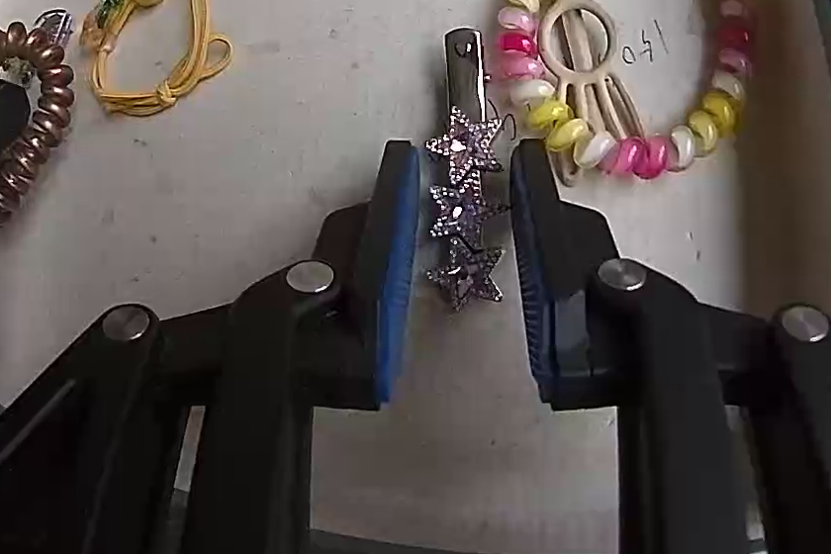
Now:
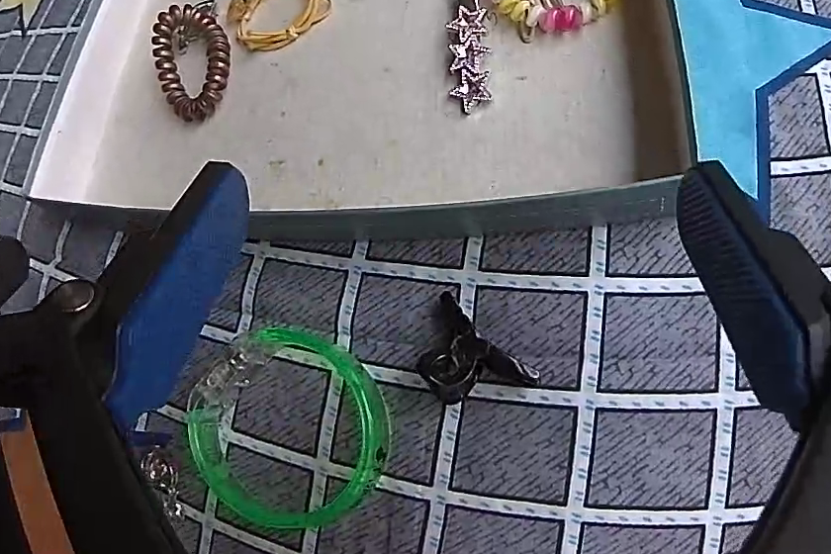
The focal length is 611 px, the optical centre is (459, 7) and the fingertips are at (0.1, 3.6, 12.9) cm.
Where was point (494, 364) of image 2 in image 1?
out of view
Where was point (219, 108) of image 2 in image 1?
[39, 211]
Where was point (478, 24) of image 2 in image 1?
[484, 148]
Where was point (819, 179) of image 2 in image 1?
out of view
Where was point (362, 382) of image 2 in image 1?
out of view
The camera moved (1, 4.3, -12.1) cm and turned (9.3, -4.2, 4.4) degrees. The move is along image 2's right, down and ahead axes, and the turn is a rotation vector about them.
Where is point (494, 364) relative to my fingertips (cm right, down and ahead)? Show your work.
Same point in image 1: out of view, so can't triangulate
Depth by eye ≈ 16.0 cm
Right of the camera ≈ 1.0 cm
Down from the camera ≈ 10.7 cm
From the fingertips = (right, down, depth) − fingertips = (1.0, 10.7, 16.0) − (0.1, 3.6, 12.9) = (0.9, 7.1, 3.1) cm
Between the fingers? no
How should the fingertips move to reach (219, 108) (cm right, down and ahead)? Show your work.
Same point in image 1: (39, 211)
Lens distortion: too large to triangulate
Depth by eye ≈ 26.6 cm
Right of the camera ≈ -11.2 cm
Down from the camera ≈ 4.7 cm
From the fingertips = (right, down, depth) − fingertips = (-11.2, 4.7, 26.6) − (0.1, 3.6, 12.9) = (-11.3, 1.1, 13.7) cm
Between the fingers? no
